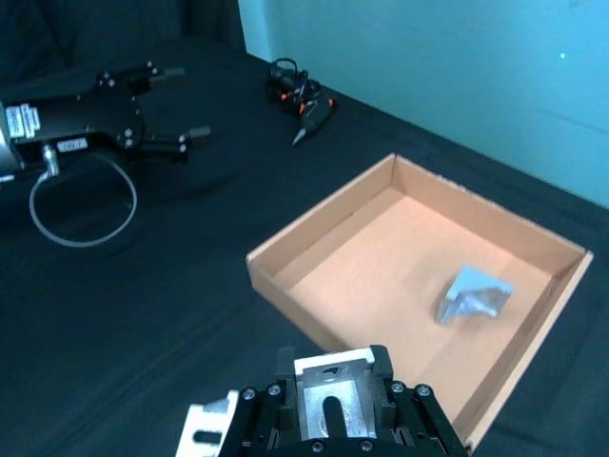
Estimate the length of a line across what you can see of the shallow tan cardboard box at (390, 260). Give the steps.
True size ~ 20.1 cm
Edge pixels: (310, 209), (535, 353)
Size in the image = sqrt((535 - 310)**2 + (353 - 209)**2) = 267 px
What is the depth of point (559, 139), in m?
0.643
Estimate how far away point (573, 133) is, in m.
0.623
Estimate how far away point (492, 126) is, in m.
0.716
